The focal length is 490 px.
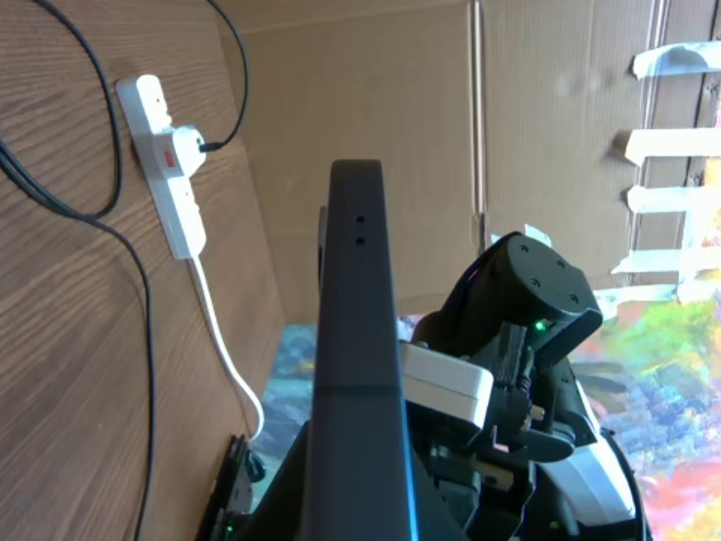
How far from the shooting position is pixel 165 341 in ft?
1.795

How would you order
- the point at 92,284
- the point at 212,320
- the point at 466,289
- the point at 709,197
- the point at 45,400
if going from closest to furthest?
the point at 466,289 < the point at 45,400 < the point at 92,284 < the point at 212,320 < the point at 709,197

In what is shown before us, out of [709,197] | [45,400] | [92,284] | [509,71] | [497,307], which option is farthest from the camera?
[709,197]

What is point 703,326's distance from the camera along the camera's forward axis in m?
1.089

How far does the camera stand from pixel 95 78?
1.513 ft

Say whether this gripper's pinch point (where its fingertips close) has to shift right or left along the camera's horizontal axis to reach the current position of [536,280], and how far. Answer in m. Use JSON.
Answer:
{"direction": "right", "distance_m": 0.095}

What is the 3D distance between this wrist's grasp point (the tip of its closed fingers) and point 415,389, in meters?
0.099

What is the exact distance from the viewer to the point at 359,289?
9.1 centimetres

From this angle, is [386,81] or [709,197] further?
[709,197]

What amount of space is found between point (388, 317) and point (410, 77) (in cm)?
85.8

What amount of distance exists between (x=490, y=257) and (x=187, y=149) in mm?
379

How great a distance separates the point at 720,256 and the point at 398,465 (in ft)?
3.958

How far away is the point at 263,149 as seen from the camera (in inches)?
36.65

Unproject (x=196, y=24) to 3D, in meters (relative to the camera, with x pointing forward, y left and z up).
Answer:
(0.734, 0.249, 0.372)

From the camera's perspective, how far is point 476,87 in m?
0.870

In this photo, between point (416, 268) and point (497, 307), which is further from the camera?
point (416, 268)

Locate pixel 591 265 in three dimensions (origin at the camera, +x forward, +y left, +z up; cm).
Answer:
(102.0, -48.3, 1.1)

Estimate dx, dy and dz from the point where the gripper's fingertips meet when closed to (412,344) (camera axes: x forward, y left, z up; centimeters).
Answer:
(10.3, -2.2, 0.4)

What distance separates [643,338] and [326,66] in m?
0.905

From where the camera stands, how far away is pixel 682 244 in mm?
997

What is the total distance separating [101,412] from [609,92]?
918mm

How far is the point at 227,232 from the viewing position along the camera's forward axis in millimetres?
777

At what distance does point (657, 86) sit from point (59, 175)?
36.85 inches

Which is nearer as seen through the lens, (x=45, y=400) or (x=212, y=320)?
(x=45, y=400)

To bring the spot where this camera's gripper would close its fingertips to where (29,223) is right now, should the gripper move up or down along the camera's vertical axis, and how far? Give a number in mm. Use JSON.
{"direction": "up", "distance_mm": 69}

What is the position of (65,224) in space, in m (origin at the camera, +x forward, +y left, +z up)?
(0.399, 0.243, 0.038)

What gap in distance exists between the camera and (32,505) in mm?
334
